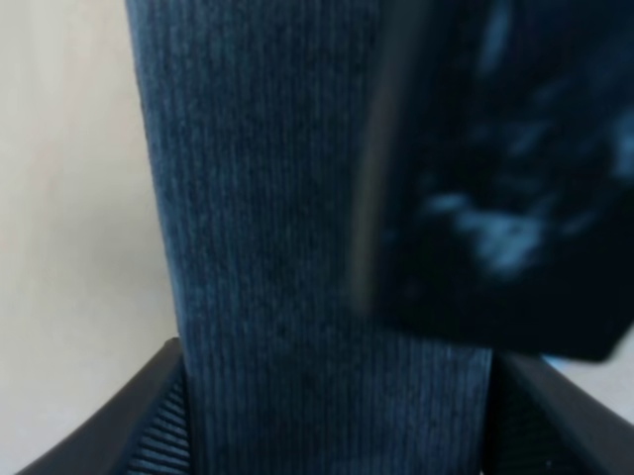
1. What's the 3D distance pixel 341,62 to the felt located at 277,247?
approx. 2.9 cm
2. What's the 3D distance pixel 52,341 to pixel 30,302?
approx. 2.9 cm
3. What's the 3D distance pixel 35,112 to pixel 262,368?
approx. 35.3 cm
4. What's the 3D distance pixel 336,93 to pixel 50,264?
approx. 34.5 cm
